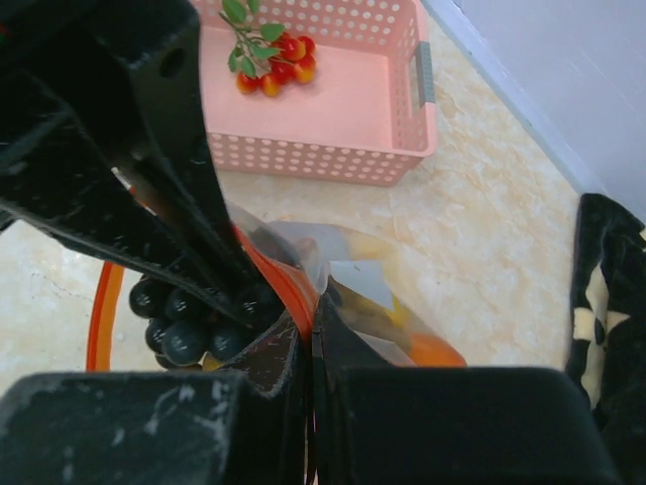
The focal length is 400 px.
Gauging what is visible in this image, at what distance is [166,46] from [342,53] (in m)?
0.47

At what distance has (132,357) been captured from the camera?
0.34 metres

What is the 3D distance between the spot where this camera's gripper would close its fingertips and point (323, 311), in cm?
3.0

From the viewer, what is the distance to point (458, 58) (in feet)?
1.77

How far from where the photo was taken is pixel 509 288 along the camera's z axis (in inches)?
17.29

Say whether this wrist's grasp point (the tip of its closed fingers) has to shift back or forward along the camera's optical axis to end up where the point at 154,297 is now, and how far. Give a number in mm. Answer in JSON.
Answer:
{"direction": "forward", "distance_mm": 25}

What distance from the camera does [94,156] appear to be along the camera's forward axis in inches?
3.36

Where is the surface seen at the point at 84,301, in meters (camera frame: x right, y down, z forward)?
(-0.214, 0.050, 0.352)

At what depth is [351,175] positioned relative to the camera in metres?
0.42

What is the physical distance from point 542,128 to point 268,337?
22.08 inches

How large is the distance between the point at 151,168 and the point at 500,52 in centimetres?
57.9

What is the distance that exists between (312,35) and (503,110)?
0.880 ft

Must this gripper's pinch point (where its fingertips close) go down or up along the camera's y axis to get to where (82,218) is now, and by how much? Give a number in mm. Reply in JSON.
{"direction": "up", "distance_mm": 27}

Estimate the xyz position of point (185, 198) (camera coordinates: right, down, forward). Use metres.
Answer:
(-0.041, -0.014, 0.118)

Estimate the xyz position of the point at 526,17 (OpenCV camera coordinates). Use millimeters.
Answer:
(256, -287, 492)

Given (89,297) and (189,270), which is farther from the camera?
(89,297)

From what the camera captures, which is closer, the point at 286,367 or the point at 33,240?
the point at 286,367

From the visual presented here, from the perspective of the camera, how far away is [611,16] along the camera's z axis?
1.383 feet

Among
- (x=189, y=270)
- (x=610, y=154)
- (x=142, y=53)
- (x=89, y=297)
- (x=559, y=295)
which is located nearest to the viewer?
(x=142, y=53)

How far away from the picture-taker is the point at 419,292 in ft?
1.37

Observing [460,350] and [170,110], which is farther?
[460,350]

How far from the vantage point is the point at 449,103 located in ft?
1.67

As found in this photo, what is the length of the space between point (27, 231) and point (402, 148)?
1.249 feet

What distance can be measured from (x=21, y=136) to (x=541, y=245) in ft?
1.66

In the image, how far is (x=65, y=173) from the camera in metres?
0.08

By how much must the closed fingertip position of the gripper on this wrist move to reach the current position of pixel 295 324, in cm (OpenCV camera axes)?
(-0.4, 0.1, -4.1)

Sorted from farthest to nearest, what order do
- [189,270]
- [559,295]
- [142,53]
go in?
1. [559,295]
2. [189,270]
3. [142,53]
